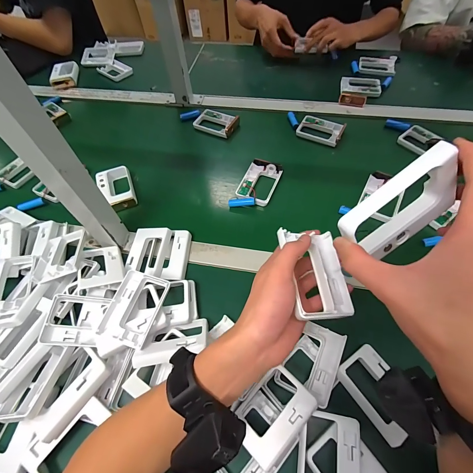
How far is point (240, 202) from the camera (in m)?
0.508
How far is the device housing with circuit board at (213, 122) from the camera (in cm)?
64.6
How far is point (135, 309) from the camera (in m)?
0.357
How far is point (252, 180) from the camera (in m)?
0.529
